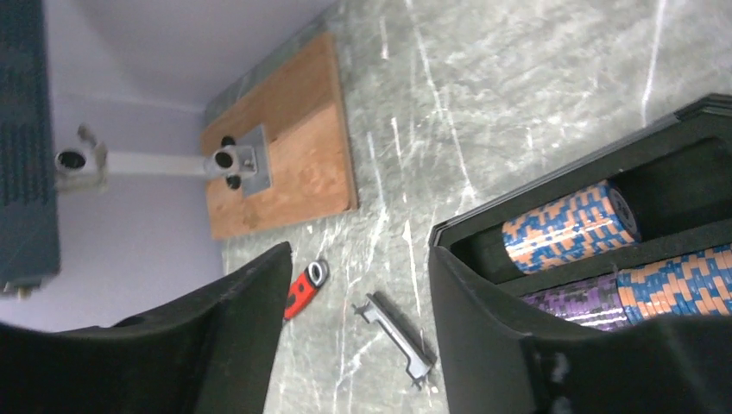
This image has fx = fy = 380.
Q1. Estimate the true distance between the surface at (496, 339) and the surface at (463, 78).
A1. 308 millimeters.

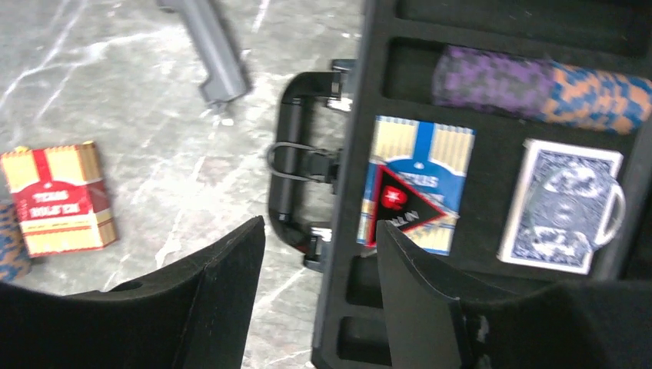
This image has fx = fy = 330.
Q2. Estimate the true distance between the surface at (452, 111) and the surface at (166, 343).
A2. 216 millimeters.

